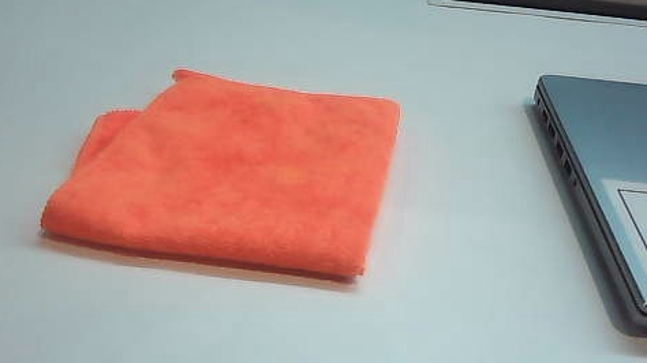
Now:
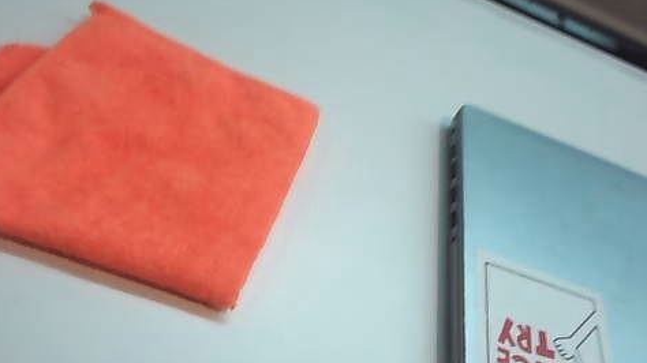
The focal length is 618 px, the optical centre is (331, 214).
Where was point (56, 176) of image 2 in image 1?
[169, 194]
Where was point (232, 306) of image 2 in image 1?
[361, 271]
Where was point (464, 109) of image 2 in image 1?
[543, 79]
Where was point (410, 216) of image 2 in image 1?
[520, 177]
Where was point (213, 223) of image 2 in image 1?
[323, 203]
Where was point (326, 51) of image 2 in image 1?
[391, 72]
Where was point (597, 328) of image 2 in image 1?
out of view
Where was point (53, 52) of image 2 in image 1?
[148, 110]
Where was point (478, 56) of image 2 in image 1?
[541, 49]
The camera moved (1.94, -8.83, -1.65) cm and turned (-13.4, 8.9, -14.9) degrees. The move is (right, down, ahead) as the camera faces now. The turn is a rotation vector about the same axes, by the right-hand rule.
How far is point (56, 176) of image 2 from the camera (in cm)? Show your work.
Same point in image 1: (169, 194)
Lens distortion: small
With the camera's turn undone = (169, 194) rotated by (13.4, -8.9, 14.9) degrees = (84, -18)
Shift in y = -18 - 176 = -194 px
Pixels from centre = -18 - 214 = -232 px
Depth = (focal length * move down - pixels from centre * move ahead) / shift = (618 * (-8.83) - (-232) * (-1.65)) / (-194) = (-5456.94 - 382.8) / (-194) = -5839.74 / (-194) = 30.1 cm
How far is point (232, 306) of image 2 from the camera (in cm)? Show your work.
Same point in image 1: (361, 271)
Lens distortion: small
With the camera's turn undone = (361, 271) rotated by (13.4, -8.9, 14.9) degrees = (268, 120)
Shift in y = 120 - 306 = -186 px
Pixels from centre = 120 - 214 = -94 px
Depth = (focal length * move down - pixels from centre * move ahead) / shift = (618 * (-8.83) - (-94) * (-1.65)) / (-186) = (-5456.94 - 155.1) / (-186) = -5612.04 / (-186) = 30.2 cm
